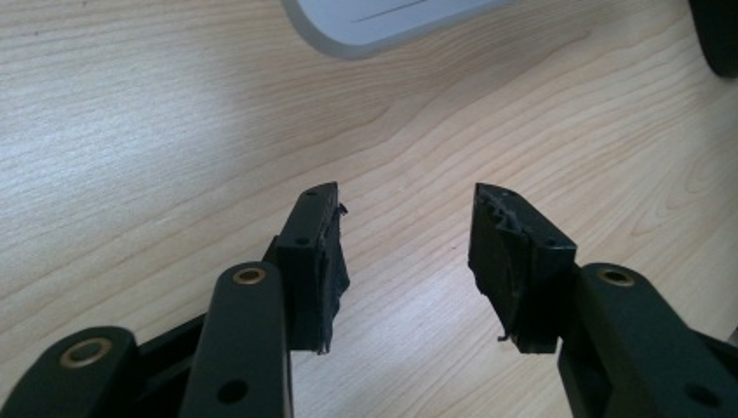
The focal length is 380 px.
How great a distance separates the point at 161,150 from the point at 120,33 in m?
0.039

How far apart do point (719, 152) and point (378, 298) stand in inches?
12.55

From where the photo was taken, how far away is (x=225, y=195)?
5.22 inches

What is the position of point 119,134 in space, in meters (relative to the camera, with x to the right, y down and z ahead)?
(-0.079, -0.024, 0.119)

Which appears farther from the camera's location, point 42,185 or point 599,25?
point 599,25

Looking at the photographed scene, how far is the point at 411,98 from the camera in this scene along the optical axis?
0.169m

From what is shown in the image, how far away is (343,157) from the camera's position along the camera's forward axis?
15.3 centimetres

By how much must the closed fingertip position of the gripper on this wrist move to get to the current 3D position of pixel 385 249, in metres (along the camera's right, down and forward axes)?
(-0.003, 0.015, 0.049)

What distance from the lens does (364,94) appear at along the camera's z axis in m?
0.159

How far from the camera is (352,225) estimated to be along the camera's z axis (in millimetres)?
154

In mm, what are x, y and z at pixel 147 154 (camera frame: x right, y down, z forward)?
(-72, -18, 122)

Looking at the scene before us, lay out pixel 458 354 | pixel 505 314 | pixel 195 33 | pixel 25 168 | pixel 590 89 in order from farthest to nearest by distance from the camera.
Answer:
pixel 590 89, pixel 458 354, pixel 195 33, pixel 25 168, pixel 505 314

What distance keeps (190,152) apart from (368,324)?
9.4 cm

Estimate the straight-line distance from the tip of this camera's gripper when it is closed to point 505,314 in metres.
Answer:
0.041

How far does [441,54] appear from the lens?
0.178 meters

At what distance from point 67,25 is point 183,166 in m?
0.052

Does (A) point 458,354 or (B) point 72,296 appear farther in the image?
(A) point 458,354

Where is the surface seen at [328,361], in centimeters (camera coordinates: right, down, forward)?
(-1.6, 5.9, 14.7)

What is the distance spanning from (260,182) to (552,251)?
0.101 metres

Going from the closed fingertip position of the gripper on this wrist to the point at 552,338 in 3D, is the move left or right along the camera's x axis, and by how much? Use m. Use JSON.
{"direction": "right", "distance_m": 0.029}

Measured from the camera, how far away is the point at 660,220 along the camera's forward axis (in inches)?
10.09

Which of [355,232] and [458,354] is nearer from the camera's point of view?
[355,232]

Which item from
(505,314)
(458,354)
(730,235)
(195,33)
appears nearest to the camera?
(505,314)

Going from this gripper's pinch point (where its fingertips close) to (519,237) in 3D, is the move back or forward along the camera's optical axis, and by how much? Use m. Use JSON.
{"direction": "back", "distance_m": 0.032}

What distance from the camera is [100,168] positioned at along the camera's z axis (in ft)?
0.382

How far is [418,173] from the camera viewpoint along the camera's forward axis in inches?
6.67

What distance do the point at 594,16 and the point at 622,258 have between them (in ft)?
0.498
